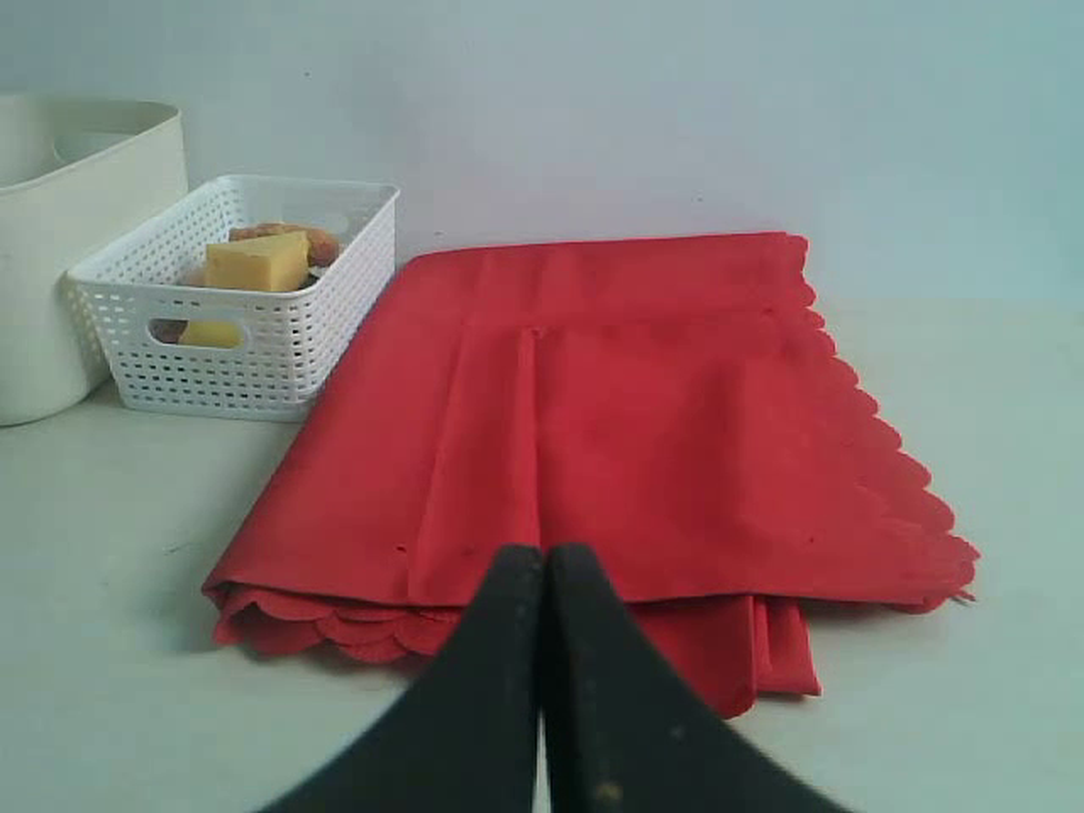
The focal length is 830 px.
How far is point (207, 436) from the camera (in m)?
0.50
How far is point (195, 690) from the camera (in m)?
0.33
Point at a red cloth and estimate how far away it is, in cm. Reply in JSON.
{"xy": [644, 409], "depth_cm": 51.3}
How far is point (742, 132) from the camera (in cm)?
62.1
